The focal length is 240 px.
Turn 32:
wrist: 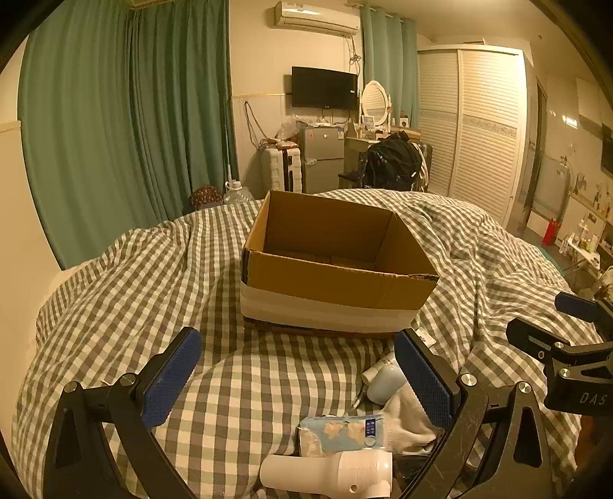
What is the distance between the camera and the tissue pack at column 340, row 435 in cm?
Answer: 16
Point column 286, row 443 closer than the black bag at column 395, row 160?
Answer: yes
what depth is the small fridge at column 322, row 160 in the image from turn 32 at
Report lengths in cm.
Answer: 198
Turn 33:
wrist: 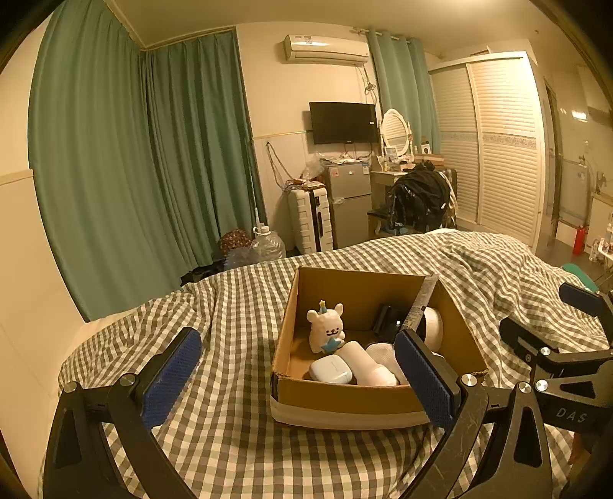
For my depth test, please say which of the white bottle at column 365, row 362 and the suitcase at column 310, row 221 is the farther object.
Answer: suitcase
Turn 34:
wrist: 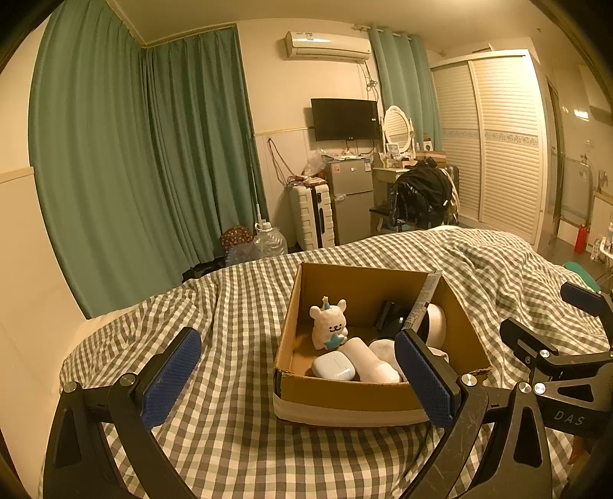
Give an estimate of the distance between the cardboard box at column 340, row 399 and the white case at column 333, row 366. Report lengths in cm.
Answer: 10
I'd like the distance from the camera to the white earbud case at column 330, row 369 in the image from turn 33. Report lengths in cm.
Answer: 27
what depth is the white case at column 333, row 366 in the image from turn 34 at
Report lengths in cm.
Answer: 27
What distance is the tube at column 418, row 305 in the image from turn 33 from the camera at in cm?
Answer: 29
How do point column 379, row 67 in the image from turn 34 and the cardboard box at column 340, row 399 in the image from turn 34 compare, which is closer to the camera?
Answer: cardboard box at column 340, row 399 in the image from turn 34
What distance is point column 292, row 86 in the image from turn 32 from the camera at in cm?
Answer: 179
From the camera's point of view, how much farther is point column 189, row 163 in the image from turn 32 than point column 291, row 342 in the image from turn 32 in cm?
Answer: 174
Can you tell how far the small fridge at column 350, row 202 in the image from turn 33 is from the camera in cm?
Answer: 200
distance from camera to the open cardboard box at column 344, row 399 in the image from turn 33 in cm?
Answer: 17
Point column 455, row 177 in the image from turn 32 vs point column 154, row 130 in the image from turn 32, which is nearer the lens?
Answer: point column 154, row 130 in the image from turn 32
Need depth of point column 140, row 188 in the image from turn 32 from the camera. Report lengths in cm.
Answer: 168
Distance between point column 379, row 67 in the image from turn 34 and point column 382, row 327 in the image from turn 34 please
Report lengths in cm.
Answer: 286
